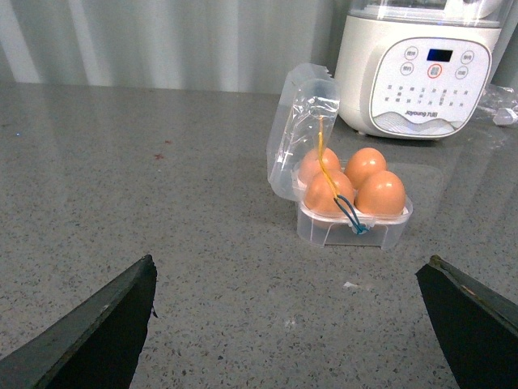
Query: Am I right that the egg at column 380, row 196 is wider than 1.8 cm? (yes/no)
Result: Yes.
